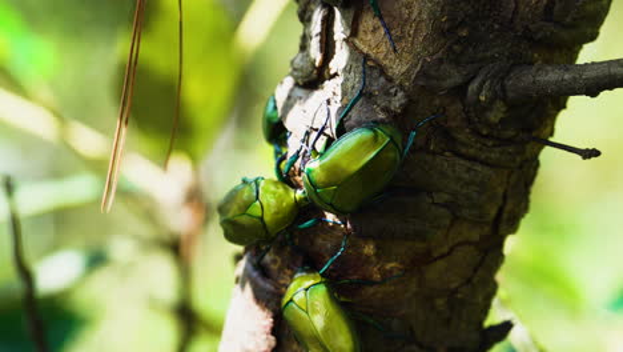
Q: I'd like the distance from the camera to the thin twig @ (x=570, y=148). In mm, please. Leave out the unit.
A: 159
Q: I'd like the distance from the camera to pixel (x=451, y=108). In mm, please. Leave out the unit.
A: 165
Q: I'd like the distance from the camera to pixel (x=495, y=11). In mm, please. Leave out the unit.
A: 160
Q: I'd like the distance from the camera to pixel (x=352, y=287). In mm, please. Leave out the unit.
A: 181
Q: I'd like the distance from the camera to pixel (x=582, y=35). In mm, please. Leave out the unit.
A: 167
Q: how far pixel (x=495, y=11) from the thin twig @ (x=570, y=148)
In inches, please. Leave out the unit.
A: 1.2
